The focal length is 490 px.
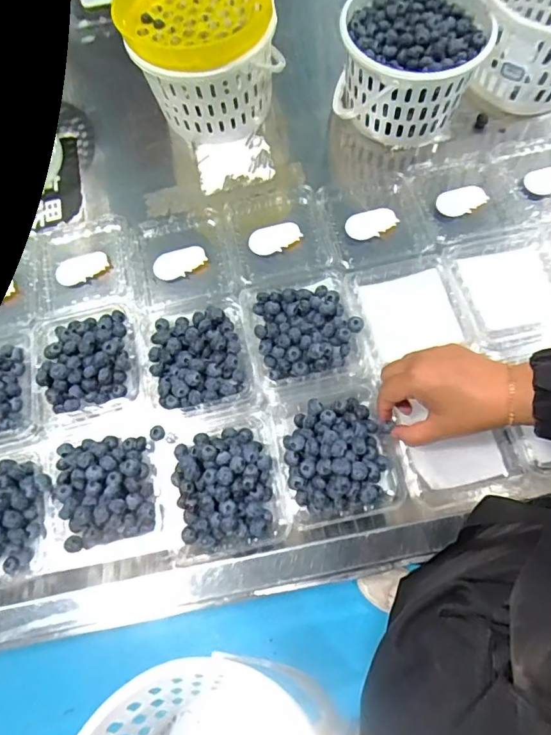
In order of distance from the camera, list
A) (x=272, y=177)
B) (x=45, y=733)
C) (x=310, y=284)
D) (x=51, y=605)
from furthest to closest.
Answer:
(x=45, y=733) > (x=272, y=177) > (x=310, y=284) > (x=51, y=605)

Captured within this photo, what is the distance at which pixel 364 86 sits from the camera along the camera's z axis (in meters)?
0.564

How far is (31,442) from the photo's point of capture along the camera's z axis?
1.734 feet

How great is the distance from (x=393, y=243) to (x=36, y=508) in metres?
0.480

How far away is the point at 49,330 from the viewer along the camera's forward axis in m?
0.569

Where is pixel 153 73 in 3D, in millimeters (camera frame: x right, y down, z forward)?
(-144, -349, 573)

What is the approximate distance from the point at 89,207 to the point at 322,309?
344mm

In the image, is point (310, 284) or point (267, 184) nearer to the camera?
point (310, 284)

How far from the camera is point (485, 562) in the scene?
339 millimetres

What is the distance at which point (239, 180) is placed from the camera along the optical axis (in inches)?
25.52

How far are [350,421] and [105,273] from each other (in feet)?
1.133

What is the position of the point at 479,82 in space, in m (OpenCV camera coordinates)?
(0.274, -0.381, 0.639)

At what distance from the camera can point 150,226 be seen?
2.015 feet

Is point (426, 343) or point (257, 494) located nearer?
point (257, 494)

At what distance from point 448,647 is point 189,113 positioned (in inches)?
24.35

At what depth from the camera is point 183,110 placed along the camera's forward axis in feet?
2.008

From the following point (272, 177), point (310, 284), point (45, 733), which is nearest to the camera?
point (310, 284)

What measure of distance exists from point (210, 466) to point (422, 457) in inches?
8.22

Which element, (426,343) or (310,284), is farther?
(426,343)

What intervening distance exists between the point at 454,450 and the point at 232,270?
313 mm

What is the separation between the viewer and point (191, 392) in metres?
0.511

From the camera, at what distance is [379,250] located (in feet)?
1.891

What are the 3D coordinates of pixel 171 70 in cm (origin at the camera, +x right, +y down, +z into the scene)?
(-12.2, -34.8, 56.7)
